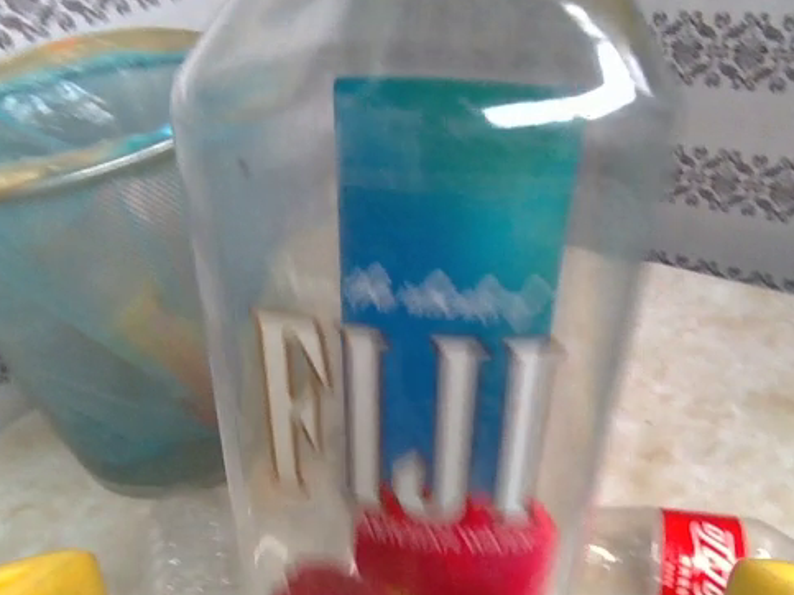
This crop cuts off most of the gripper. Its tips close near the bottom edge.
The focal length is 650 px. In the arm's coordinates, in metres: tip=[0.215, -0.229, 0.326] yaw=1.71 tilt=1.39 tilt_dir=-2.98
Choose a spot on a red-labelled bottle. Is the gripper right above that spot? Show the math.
Red-labelled bottle: pixel (699, 561)
Where the gripper would land: below the picture
Error right in the picture ≈ 0.139 m
Error up in the picture ≈ 0.172 m
Picture right, in the arm's axes = (cos(yaw), sin(yaw)) = (cos(1.71), sin(1.71)) = (-0.139, 0.990)
Picture up, in the arm's axes = (-sin(yaw), cos(yaw)) = (-0.990, -0.139)
Move = error right × picture right + error up × picture up = 0.139 × (-0.139, 0.990) + 0.172 × (-0.990, -0.139) = (-0.190, 0.114) m
Goal = tip + move = (0.215, -0.229) + (-0.190, 0.114) = (0.025, -0.115) m
Distance to move = √((-0.190)² + 0.114²) = 0.222 m
Lined up (within 0.02 m)? 0.222 ≥ 0.02, so no
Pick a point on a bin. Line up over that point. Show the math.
Bin: pixel (50, 281)
Where the gripper would land: below the picture
Error right in the picture ≈ -0.231 m
Error up in the picture ≈ 0.279 m
Picture right, in the arm's axes = (cos(yaw), sin(yaw)) = (cos(1.71), sin(1.71)) = (-0.139, 0.990)
Picture up, in the arm's axes = (-sin(yaw), cos(yaw)) = (-0.990, -0.139)
Move = error right × picture right + error up × picture up = -0.231 × (-0.139, 0.990) + 0.279 × (-0.990, -0.139) = (-0.244, -0.267) m
Goal = tip + move = (0.215, -0.229) + (-0.244, -0.267) = (-0.029, -0.496) m
Distance to move = √((-0.244)² + (-0.267)²) = 0.362 m
Lined up already (within 0.02 m)? 0.362 ≥ 0.02, so no
